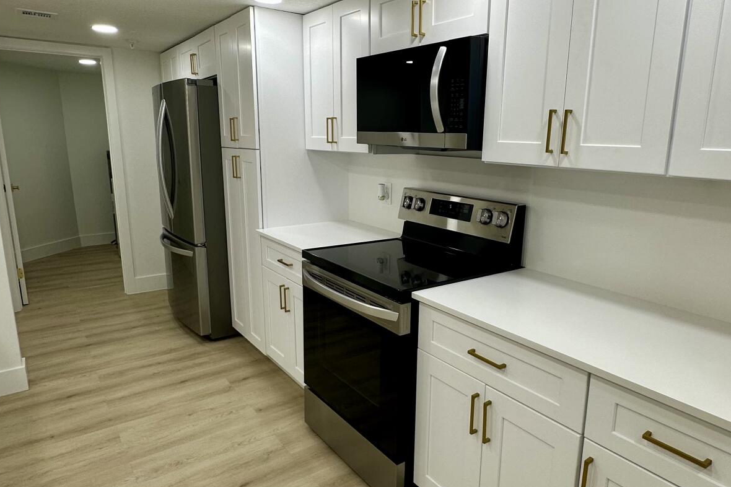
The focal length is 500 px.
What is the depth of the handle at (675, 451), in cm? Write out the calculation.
Edges: (641, 434), (711, 466)
True size ≈ 17.5 cm
Apparent size = √((711 - 641)² + (466 - 434)²) = 77 px
Depth = focal length · true size / apparent size = 500 · 17.5 / 77 = 113.6 cm
